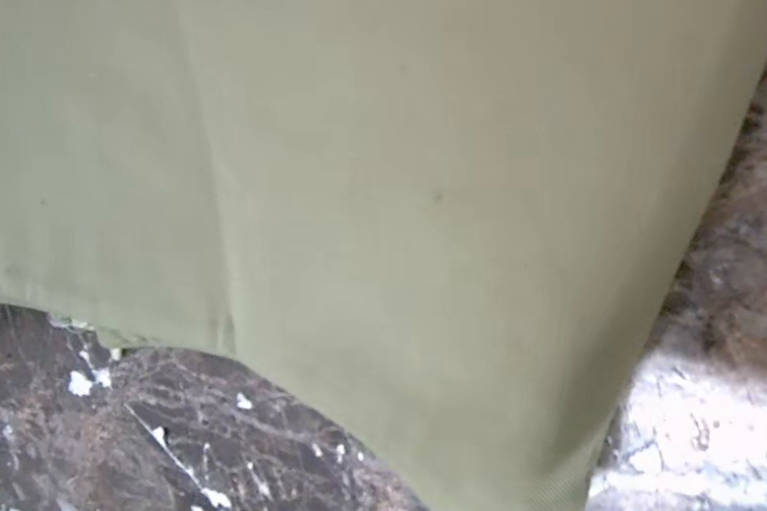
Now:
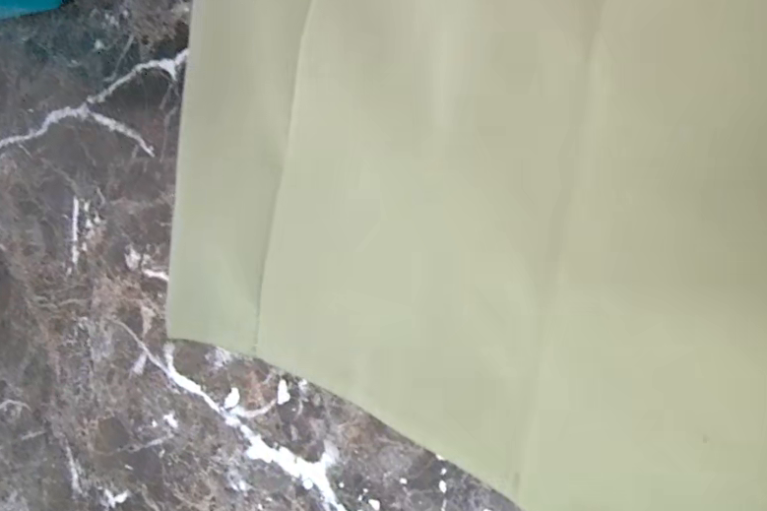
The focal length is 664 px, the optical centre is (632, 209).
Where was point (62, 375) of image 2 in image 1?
out of view
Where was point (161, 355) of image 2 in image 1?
out of view
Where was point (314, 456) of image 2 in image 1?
out of view
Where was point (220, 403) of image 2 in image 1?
out of view
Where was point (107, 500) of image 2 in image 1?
out of view
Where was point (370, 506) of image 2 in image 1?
out of view
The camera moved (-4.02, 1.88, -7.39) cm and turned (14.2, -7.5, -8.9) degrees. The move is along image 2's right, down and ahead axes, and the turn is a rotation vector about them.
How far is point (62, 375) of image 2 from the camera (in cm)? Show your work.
Match in image 1: out of view, so can't triangulate
Depth by eye ≈ 40.2 cm
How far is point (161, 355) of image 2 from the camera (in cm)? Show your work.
Match in image 1: out of view, so can't triangulate
Depth by eye ≈ 35.1 cm
